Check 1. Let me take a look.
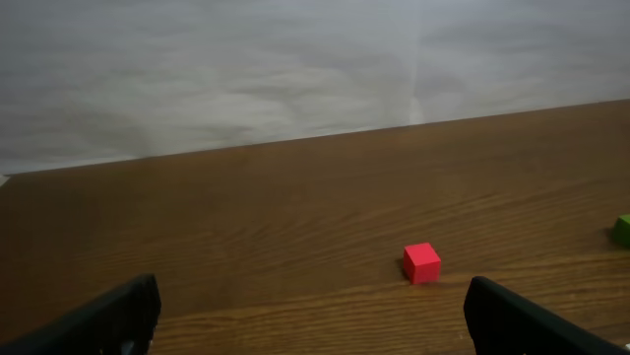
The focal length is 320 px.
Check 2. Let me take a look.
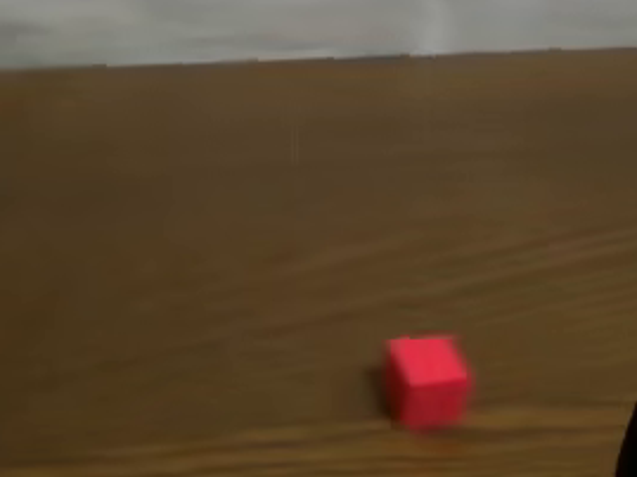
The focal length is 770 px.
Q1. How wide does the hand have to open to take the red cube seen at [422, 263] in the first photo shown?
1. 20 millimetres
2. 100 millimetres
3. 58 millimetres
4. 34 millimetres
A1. 4

